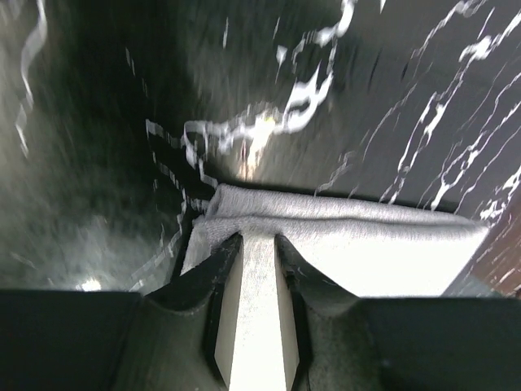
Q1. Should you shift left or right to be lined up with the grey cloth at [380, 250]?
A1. Right

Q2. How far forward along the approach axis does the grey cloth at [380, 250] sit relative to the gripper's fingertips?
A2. 26 millimetres

